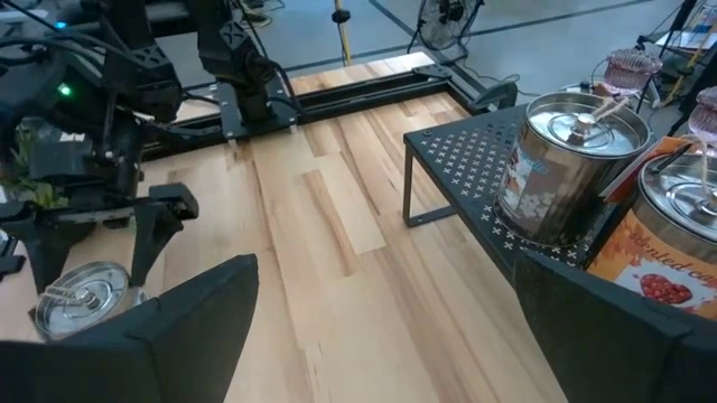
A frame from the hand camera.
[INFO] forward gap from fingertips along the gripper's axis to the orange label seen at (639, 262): 8.2 centimeters
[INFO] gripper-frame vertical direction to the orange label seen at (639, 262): down
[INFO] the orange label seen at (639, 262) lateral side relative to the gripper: right
